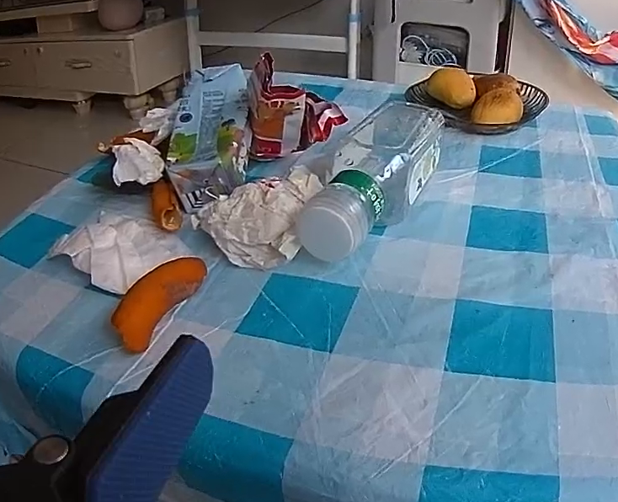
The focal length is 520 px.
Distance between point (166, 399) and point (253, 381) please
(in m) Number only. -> 0.157
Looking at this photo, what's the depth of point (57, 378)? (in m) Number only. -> 0.251
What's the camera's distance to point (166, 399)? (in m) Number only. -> 0.096
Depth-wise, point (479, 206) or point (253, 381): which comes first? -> point (253, 381)
